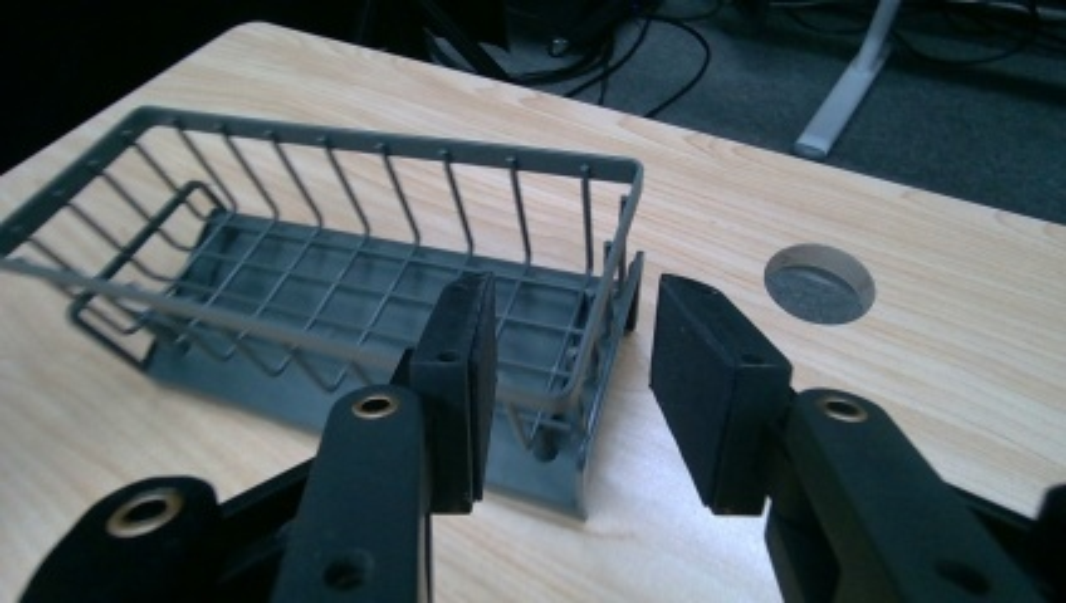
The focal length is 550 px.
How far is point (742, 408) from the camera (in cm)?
7.2
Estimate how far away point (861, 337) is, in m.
0.246
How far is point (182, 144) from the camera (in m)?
0.412
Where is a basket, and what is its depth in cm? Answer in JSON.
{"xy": [252, 244], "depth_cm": 27.9}
